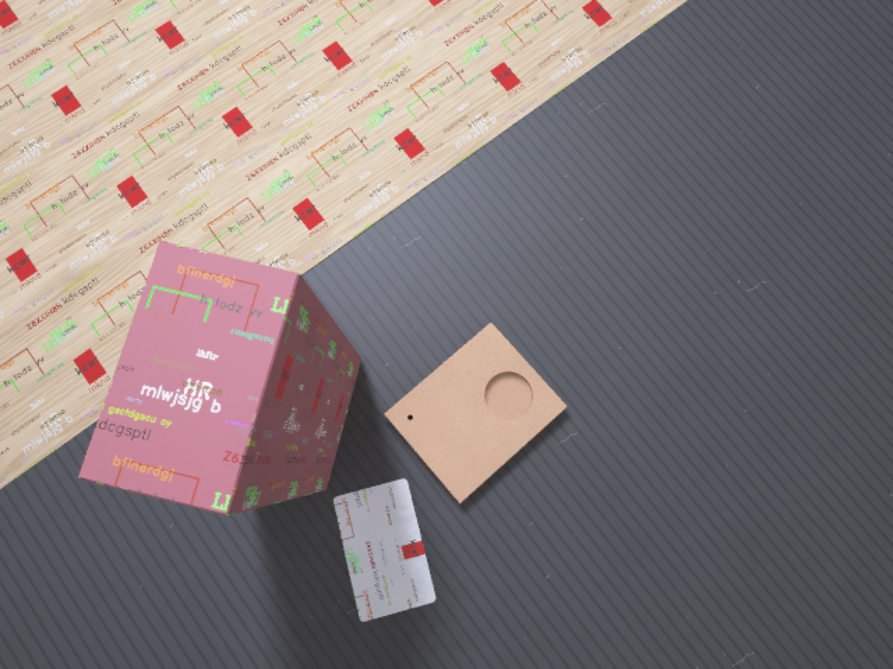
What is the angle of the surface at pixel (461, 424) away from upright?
About 90 deg.

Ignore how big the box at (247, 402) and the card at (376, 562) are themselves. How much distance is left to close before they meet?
About 8 millimetres.

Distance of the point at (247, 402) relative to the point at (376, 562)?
About 239 millimetres.

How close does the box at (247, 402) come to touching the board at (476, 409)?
About 27 millimetres.

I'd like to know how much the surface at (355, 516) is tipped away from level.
About 0 deg.

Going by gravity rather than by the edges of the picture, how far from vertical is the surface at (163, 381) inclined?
About 90 deg.

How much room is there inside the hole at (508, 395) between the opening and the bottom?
About 6 millimetres.

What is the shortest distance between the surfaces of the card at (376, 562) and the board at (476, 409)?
About 18 millimetres.

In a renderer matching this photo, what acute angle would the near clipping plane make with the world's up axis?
About 79 deg.

